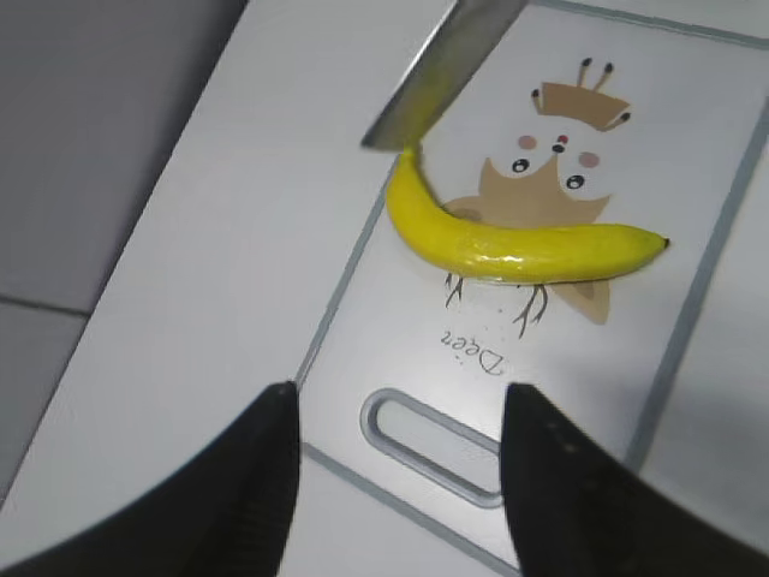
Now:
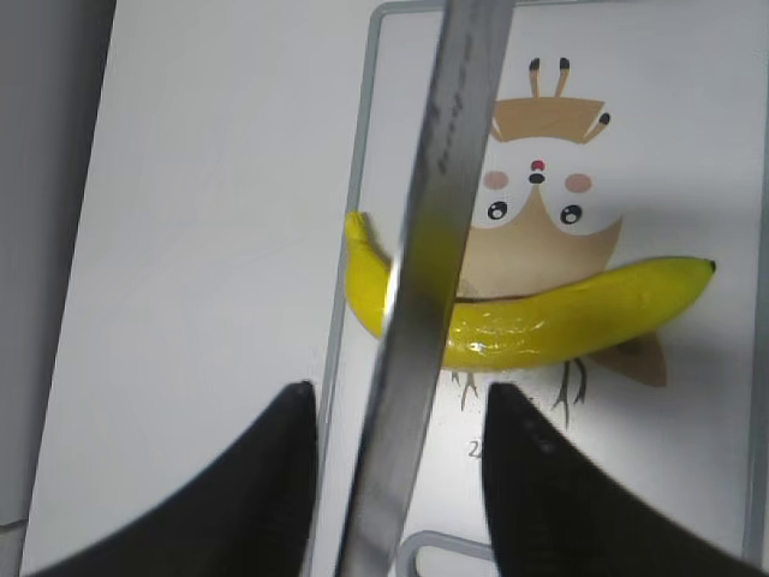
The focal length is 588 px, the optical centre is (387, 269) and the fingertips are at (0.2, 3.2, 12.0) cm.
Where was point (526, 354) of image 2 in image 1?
[507, 269]
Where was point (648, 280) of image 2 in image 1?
[611, 234]
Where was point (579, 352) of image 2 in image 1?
[547, 278]
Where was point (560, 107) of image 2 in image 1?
[594, 99]
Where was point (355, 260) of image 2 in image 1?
[400, 173]
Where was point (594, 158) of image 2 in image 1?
[607, 144]
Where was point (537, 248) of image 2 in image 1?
[542, 200]
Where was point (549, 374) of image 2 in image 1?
[519, 296]
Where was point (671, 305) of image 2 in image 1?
[623, 257]
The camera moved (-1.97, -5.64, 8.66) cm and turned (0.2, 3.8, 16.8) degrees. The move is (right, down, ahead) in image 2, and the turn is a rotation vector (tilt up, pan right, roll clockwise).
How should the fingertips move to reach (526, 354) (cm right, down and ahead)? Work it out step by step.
Same point in image 1: (507, 269)
Lens distortion: small
Without the rotation = (507, 269) rotated by (-0.2, -3.8, -16.8) degrees = (463, 242)
Parallax in y = 242 - 354 = -112 px
Pixels from centre = 242 - 269 = -27 px
Depth = (focal length · move down - pixels from centre · move ahead) / parallax = (588 · (-5.64) - (-27) · 8.66) / (-112) = (-3316.32 - (-233.82)) / (-112) = -3082.5 / (-112) = 27.5 cm
Right of the camera = (x - centre x) · depth / focal length = (526 - 387) · 27.5 / 588 = 6.5 cm
Down from the camera = (y - centre y) · depth / focal length = (354 - 269) · 27.5 / 588 = 4.0 cm
From the fingertips = (right, down, depth) - fingertips = (6.5, 4.0, 27.5) - (0.2, 3.2, 12.0) = (6.3, 0.8, 15.5) cm
Between the fingers? no
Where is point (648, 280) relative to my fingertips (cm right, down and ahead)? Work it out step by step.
Same point in image 1: (611, 234)
Lens distortion: small
Without the rotation = (611, 234) rotated by (-0.2, -3.8, -16.8) degrees = (549, 181)
Parallax in x = 549 - 648 = -99 px
Pixels from centre = 549 - 387 = 162 px
Depth = (focal length · move right - pixels from centre · move ahead) / parallax = (588 · (-1.97) - 162 · 8.66) / (-99) = (-1158.36 - 1402.92) / (-99) = -2561.28 / (-99) = 25.9 cm
Right of the camera = (x - centre x) · depth / focal length = (648 - 387) · 25.9 / 588 = 11.5 cm
Down from the camera = (y - centre y) · depth / focal length = (280 - 269) · 25.9 / 588 = 0.5 cm
From the fingertips = (right, down, depth) - fingertips = (11.5, 0.5, 25.9) - (0.2, 3.2, 12.0) = (11.3, -2.7, 13.9) cm
Between the fingers? no
